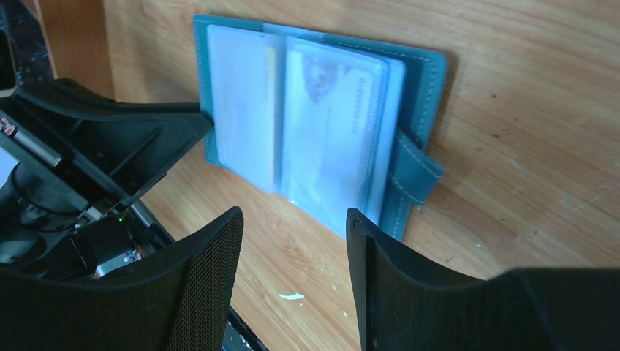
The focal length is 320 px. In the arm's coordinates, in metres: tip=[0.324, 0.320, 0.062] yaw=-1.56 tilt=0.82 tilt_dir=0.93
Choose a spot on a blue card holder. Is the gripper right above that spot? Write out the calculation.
Blue card holder: at (416, 171)
Spot straight below the gripper: (329, 195)
Gap right in the picture ≈ 0.044 m
Gap up in the picture ≈ 0.027 m
Picture right, in the arm's axes = (cos(yaw), sin(yaw)) = (cos(-1.56), sin(-1.56)) = (0.011, -1.000)
Picture up, in the arm's axes = (-sin(yaw), cos(yaw)) = (1.000, 0.011)
Move = gap right × picture right + gap up × picture up = 0.044 × (0.011, -1.000) + 0.027 × (1.000, 0.011) = (0.027, -0.044) m
New position = tip + move = (0.324, 0.320) + (0.027, -0.044) = (0.351, 0.276) m
Distance to move = √(0.027² + (-0.044)²) = 0.052 m
Lined up (within 0.02 m)? 0.052 ≥ 0.02, so no
